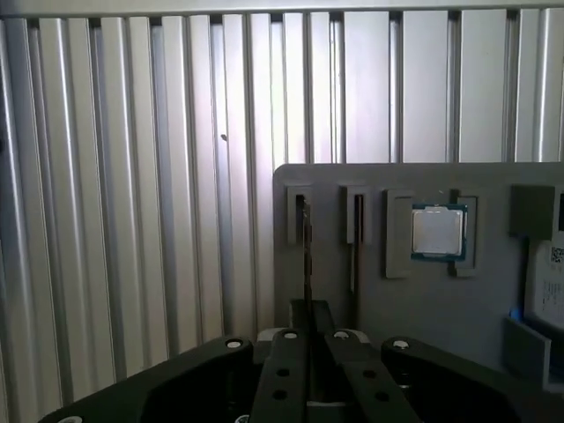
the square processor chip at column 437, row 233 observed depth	0.23 m
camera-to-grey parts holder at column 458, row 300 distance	0.24 m
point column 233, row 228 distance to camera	0.24 m
